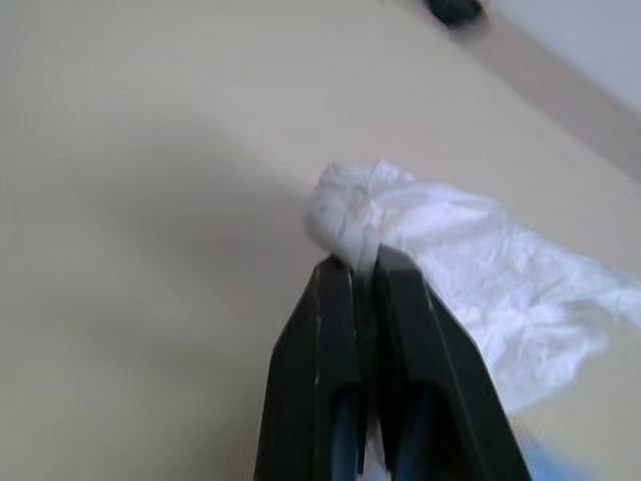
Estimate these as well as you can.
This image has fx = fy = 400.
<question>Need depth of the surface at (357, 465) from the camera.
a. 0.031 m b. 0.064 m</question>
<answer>b</answer>
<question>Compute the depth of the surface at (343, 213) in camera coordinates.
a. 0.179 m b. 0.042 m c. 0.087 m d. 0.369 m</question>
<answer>c</answer>
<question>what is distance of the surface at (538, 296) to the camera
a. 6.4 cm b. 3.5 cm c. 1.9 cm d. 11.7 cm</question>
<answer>d</answer>
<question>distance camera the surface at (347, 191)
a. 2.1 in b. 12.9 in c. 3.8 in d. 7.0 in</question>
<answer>c</answer>
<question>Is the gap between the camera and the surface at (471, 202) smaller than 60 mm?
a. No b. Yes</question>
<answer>a</answer>
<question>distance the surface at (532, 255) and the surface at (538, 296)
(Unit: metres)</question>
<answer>0.012 m.</answer>
